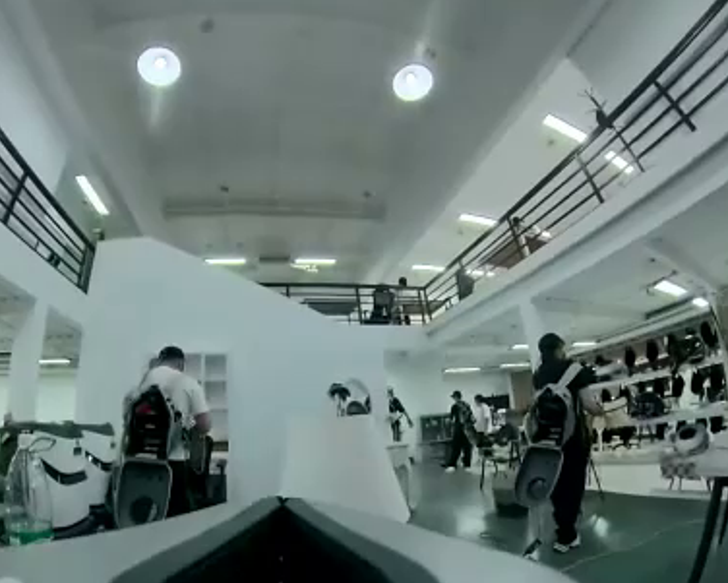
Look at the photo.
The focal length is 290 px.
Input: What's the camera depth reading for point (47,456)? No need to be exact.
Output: approximately 1.0 m
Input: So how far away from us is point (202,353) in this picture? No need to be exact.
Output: approximately 2.7 m
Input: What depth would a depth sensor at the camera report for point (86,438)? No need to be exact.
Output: approximately 1.5 m
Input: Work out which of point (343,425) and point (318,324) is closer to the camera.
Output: point (343,425)
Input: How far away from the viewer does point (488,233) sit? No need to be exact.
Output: approximately 4.4 m
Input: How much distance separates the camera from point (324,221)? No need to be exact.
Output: approximately 6.8 m
